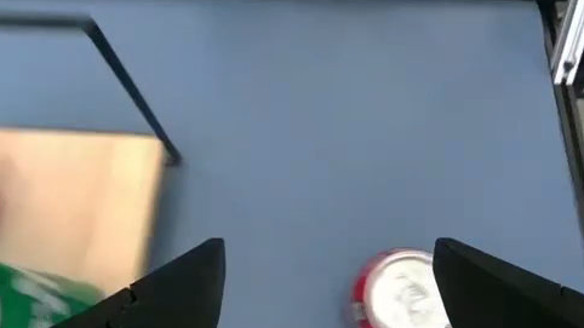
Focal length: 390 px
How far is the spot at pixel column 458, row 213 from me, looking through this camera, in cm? 37.6 centimetres
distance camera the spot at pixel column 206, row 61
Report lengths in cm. 45.0 centimetres
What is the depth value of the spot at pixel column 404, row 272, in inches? 9.2 inches
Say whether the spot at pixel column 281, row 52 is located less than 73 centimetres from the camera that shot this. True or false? true
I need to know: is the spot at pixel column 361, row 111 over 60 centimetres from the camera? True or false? false
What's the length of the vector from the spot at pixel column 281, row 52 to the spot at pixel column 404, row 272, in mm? 306 millimetres
